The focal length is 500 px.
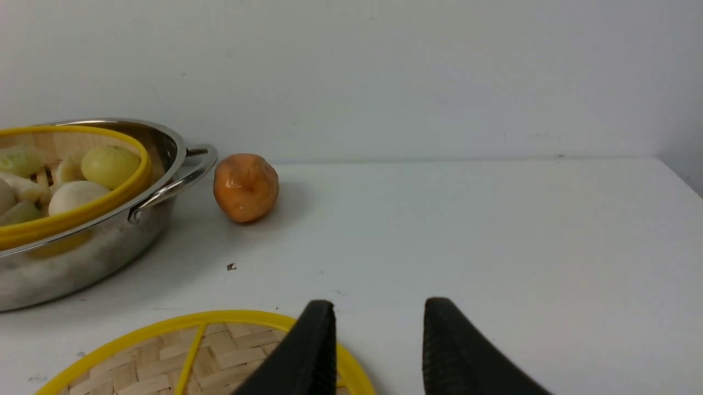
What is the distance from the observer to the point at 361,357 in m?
0.306

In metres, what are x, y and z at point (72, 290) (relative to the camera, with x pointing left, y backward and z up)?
(0.202, -0.350, -0.059)

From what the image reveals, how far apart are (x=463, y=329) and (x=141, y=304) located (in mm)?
307

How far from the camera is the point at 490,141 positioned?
56.9 centimetres

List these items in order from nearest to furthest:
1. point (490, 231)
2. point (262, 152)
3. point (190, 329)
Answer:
point (190, 329)
point (490, 231)
point (262, 152)

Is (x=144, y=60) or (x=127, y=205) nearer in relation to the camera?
(x=127, y=205)

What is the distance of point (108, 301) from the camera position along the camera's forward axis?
0.350 metres

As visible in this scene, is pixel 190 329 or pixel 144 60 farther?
pixel 144 60

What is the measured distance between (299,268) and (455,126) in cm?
27.0

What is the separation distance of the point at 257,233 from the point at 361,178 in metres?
0.141

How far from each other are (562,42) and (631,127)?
0.440 feet

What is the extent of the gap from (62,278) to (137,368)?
0.302 ft

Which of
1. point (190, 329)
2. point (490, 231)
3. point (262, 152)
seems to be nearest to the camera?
point (190, 329)

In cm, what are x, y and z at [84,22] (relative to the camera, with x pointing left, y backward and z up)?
(29.1, -52.4, 19.3)

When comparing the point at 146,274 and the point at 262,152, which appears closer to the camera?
the point at 146,274

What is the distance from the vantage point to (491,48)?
1.672 ft

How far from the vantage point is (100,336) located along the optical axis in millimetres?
321

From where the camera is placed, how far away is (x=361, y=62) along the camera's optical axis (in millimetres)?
525

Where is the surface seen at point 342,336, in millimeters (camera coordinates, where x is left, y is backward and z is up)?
(12, -322, -84)

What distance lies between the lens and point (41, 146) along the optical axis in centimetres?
51.0

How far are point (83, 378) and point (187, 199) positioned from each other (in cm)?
22.2

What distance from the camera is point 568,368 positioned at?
30.0 centimetres

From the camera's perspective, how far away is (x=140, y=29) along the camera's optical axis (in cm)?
52.5
